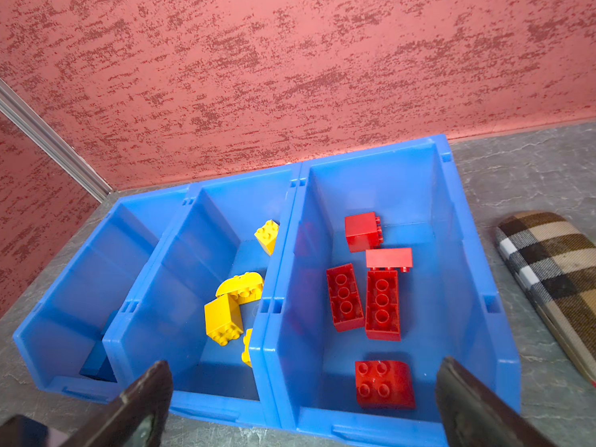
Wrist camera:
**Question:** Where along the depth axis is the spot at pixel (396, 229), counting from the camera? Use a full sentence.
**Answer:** The distance between the camera and the spot at pixel (396, 229) comes out to 346 mm.

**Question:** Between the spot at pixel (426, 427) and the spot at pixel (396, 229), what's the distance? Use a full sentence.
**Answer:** The distance of the spot at pixel (426, 427) from the spot at pixel (396, 229) is about 210 mm.

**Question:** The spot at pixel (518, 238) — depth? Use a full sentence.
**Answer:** Looking through the camera, the spot at pixel (518, 238) is about 260 mm away.

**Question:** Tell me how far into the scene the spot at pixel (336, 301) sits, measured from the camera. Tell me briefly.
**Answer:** The spot at pixel (336, 301) sits 297 mm from the camera.

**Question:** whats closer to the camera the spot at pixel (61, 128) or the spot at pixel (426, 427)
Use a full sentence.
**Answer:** Of the spot at pixel (61, 128) and the spot at pixel (426, 427), the shallower in depth is the spot at pixel (426, 427).

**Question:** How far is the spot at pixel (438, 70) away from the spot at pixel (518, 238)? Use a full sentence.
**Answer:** Measured in 3D, the distance from the spot at pixel (438, 70) to the spot at pixel (518, 238) is 249 mm.

